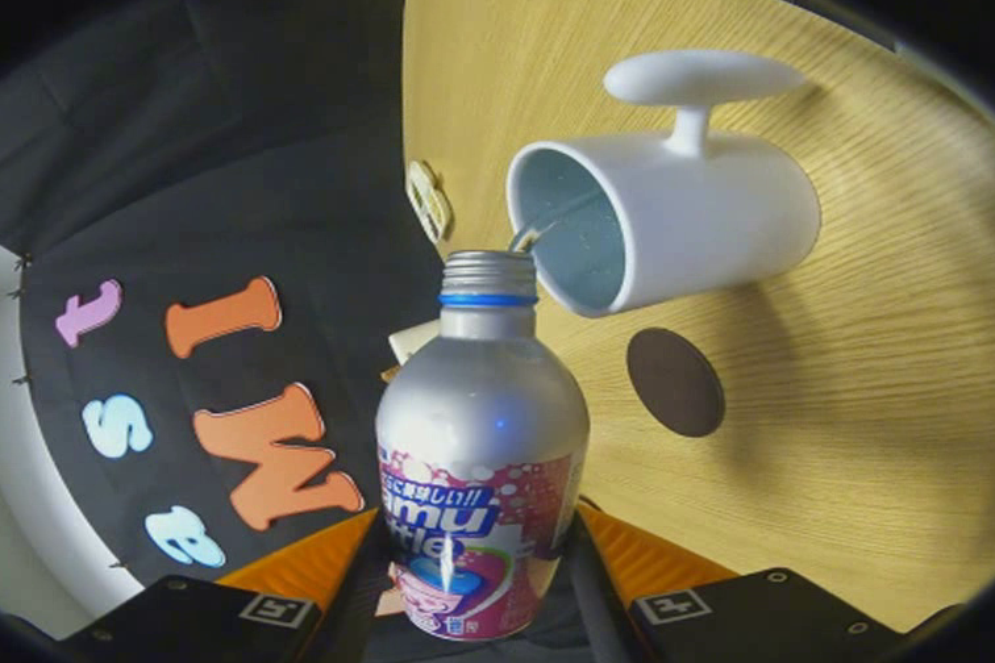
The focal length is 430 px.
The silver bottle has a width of 5.5 cm.
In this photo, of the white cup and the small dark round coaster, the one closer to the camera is the white cup.
